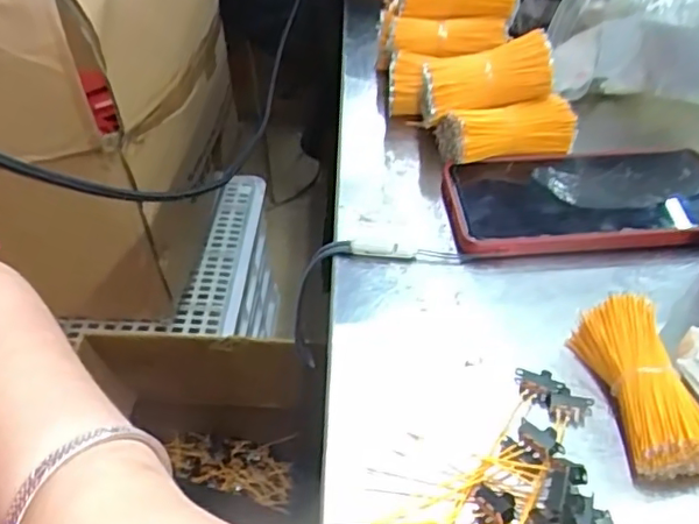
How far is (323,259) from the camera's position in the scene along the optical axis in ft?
1.25

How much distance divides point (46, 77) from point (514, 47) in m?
0.42

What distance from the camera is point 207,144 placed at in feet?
3.02

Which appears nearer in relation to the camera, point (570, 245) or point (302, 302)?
point (570, 245)

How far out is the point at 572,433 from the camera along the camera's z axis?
0.29 m

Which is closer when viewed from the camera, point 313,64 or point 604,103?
point 604,103

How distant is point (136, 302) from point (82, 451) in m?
0.65

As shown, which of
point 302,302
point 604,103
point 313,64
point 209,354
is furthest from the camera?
point 313,64

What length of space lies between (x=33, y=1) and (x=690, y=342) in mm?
567

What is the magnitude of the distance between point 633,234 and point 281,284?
1.01m

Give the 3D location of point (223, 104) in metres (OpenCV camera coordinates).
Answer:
(-0.188, -0.235, 0.973)

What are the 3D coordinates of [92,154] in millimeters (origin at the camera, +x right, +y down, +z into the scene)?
(-269, -113, 682)

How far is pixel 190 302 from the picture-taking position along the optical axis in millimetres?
925

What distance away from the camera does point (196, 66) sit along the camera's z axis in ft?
2.68

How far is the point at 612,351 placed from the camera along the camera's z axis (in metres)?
0.29

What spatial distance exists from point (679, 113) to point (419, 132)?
0.19 m

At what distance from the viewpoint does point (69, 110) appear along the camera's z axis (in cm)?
62.5

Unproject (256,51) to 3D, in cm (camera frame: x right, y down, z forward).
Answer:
(-16.1, -36.6, 113.7)

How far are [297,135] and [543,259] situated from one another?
140.1cm

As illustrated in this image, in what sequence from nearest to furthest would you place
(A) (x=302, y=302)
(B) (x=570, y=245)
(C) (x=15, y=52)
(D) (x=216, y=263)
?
1. (B) (x=570, y=245)
2. (A) (x=302, y=302)
3. (C) (x=15, y=52)
4. (D) (x=216, y=263)

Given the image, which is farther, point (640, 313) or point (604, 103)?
point (604, 103)

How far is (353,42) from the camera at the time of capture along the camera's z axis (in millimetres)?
547

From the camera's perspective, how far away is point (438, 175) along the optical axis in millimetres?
421
